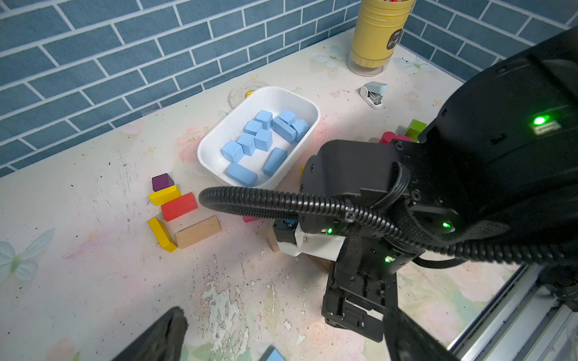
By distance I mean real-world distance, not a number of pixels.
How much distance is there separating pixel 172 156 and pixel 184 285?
0.262 m

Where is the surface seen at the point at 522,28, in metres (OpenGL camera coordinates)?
(0.564, 0.366, -0.479)

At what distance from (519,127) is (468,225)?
5.0 centimetres

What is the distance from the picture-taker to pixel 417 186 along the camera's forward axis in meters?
0.123

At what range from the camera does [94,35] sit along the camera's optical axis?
38.4 centimetres

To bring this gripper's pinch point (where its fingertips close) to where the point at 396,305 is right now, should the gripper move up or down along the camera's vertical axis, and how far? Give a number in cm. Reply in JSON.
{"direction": "down", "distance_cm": 4.5}

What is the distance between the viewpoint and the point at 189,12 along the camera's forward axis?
17.40 inches

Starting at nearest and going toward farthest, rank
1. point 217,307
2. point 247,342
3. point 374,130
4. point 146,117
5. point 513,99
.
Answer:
1. point 513,99
2. point 247,342
3. point 217,307
4. point 374,130
5. point 146,117

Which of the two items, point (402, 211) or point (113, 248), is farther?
point (113, 248)

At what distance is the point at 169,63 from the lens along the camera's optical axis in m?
0.482

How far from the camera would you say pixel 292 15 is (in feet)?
1.912

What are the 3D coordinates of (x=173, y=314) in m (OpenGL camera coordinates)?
(-0.047, -0.049, -0.087)

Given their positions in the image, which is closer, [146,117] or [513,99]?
[513,99]

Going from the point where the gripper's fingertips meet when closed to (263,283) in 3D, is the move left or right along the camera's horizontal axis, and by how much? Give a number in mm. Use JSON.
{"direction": "left", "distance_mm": 30}

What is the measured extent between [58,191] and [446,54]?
1.050 m

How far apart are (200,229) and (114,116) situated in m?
0.374

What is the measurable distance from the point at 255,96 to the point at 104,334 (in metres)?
0.464

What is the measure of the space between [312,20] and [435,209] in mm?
727

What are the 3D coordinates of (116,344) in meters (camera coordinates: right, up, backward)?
(-0.240, -0.203, -0.290)

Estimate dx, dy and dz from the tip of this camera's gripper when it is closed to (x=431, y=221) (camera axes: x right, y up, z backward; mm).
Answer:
(87, 35, -23)

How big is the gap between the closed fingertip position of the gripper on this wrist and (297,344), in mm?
246

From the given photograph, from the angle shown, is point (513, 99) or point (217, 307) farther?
point (217, 307)

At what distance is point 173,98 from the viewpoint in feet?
1.773

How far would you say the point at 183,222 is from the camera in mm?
377

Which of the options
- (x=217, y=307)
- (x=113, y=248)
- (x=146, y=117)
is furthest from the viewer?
(x=146, y=117)

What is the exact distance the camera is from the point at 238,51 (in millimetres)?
559

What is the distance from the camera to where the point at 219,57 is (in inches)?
21.24
